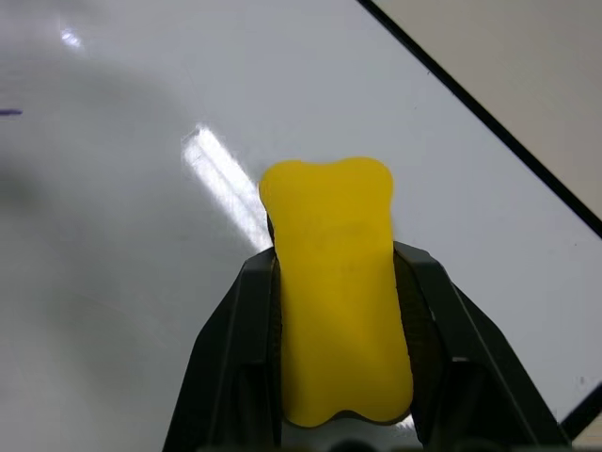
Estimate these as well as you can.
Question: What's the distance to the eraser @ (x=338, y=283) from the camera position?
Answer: 8.5 centimeters

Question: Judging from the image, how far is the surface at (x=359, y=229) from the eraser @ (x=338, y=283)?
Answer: 1.5 centimeters

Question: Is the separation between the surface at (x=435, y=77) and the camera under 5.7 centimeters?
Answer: nope

